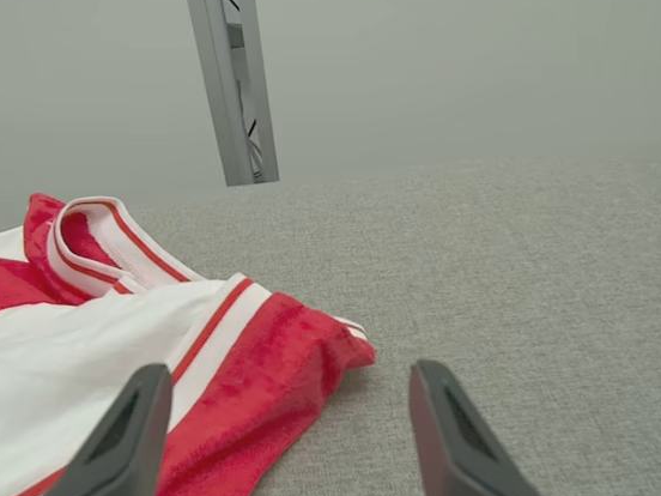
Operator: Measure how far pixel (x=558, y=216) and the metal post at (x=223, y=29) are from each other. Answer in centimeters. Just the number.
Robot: 42.2
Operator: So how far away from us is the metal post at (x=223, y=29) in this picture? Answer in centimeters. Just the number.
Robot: 61.8
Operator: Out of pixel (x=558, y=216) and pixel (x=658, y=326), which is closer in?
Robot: pixel (x=658, y=326)
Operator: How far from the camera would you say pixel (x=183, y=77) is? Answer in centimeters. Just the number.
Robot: 63.6
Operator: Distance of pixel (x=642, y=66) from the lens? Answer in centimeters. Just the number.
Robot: 65.0
